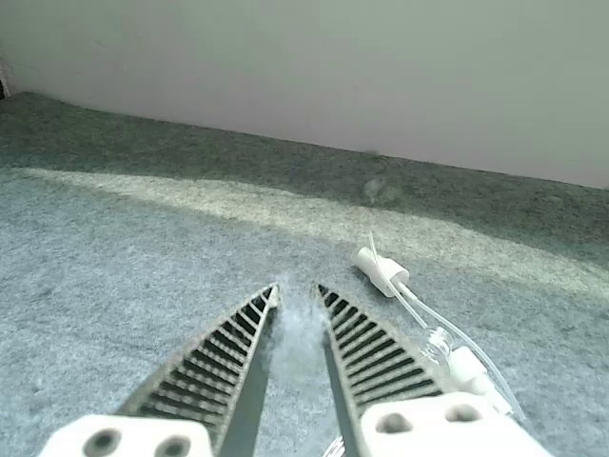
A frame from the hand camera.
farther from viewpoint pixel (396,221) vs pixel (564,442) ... pixel (396,221)
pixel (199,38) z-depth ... 43.7 cm
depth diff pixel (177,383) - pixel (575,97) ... -30.2 cm
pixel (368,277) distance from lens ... 31.3 cm
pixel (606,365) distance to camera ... 26.5 cm
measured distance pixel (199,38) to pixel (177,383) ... 42.1 cm
